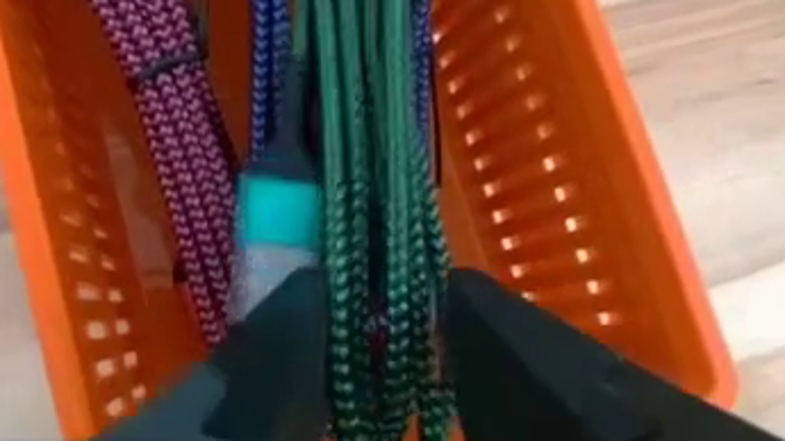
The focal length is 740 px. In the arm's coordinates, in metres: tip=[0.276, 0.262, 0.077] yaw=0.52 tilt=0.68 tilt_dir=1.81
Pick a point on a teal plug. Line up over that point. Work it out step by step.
Teal plug: pixel (276, 217)
Spot straight below the gripper: (393, 305)
Gap right in the picture ~ -0.018 m
Gap up in the picture ~ 0.014 m
Picture right, in the arm's axes = (cos(yaw), sin(yaw)) = (cos(0.52), sin(0.52)) = (0.868, 0.497)
Picture up, in the arm's axes = (-sin(yaw), cos(yaw)) = (-0.497, 0.868)
Move = gap right * picture right + gap up * picture up = -0.018 * (0.868, 0.497) + 0.014 * (-0.497, 0.868) = (-0.023, 0.003) m
Goal = tip + move = (0.276, 0.262) + (-0.023, 0.003) = (0.253, 0.265) m
Distance to move = sqrt((-0.023)**2 + 0.003**2) = 0.023 m
Lined up before the move (within 0.02 m)? 0.023 >= 0.02, so no
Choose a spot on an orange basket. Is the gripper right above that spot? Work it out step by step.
Orange basket: pixel (590, 217)
Spot straight below the gripper: (393, 305)
Gap right in the picture ~ 0.053 m
Gap up in the picture ~ 0.024 m
Picture right, in the arm's axes = (cos(yaw), sin(yaw)) = (cos(0.52), sin(0.52)) = (0.868, 0.497)
Picture up, in the arm's axes = (-sin(yaw), cos(yaw)) = (-0.497, 0.868)
Move = gap right * picture right + gap up * picture up = 0.053 * (0.868, 0.497) + 0.024 * (-0.497, 0.868) = (0.034, 0.047) m
Goal = tip + move = (0.276, 0.262) + (0.034, 0.047) = (0.310, 0.309) m
Distance to move = sqrt(0.034**2 + 0.047**2) = 0.058 m
Lined up (within 0.02 m)? 0.058 >= 0.02, so no
